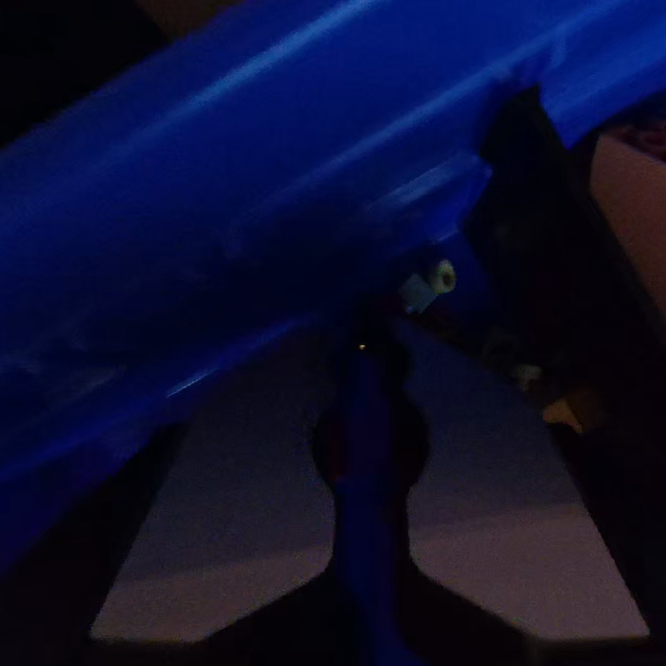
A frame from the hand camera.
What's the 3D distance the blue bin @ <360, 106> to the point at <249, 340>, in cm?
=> About 8.3cm, straight-line.
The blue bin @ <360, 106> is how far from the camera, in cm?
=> I'd say 6.1cm.
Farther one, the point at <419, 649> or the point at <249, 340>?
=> The point at <249, 340> is deeper.
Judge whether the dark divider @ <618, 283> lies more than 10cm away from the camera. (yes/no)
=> no
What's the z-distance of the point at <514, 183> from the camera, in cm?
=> Estimated at 8.8cm.
